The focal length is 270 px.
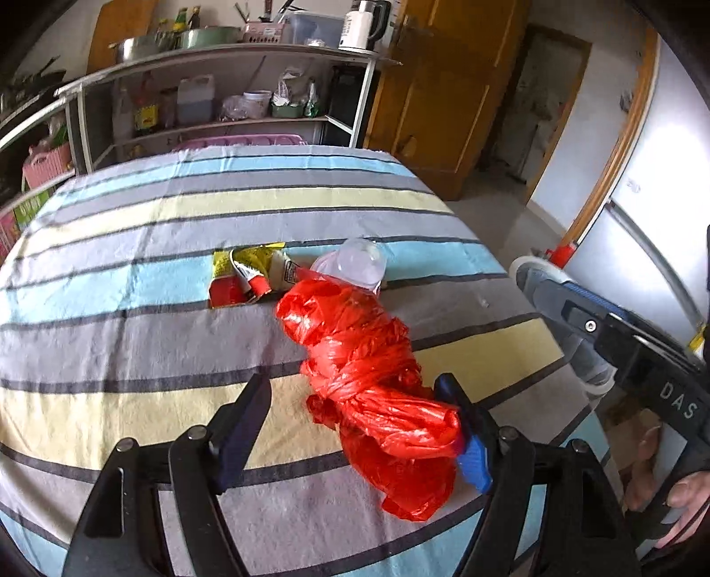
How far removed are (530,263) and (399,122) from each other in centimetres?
101.4

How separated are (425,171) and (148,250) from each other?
144.2cm

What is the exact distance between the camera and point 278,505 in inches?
3.60

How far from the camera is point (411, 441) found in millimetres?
78

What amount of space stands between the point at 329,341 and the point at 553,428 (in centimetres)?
16.9

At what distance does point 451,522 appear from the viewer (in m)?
0.095

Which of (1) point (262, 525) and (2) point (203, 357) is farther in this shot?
(2) point (203, 357)

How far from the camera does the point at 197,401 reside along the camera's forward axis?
0.372 ft

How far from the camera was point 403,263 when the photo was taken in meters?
0.213

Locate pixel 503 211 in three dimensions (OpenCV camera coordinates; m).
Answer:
(1.172, -0.715, 1.774)

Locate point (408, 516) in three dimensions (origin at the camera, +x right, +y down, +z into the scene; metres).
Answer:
(0.023, 0.086, 0.085)

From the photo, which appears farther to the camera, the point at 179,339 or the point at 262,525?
the point at 179,339

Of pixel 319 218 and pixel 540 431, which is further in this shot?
pixel 319 218

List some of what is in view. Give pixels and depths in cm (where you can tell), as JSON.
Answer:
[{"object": "crumpled red plastic bag", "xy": [368, 373], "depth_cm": 9.4}, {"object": "yellow-red wrapper", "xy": [244, 275], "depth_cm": 14.6}, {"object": "crushed clear plastic cup", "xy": [355, 263]}, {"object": "striped tablecloth", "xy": [132, 249], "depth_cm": 16.7}]

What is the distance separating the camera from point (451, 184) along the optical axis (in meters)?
1.457

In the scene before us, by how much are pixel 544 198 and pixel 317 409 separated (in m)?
2.746

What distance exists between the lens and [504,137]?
2336 mm

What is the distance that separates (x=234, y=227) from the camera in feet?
0.670
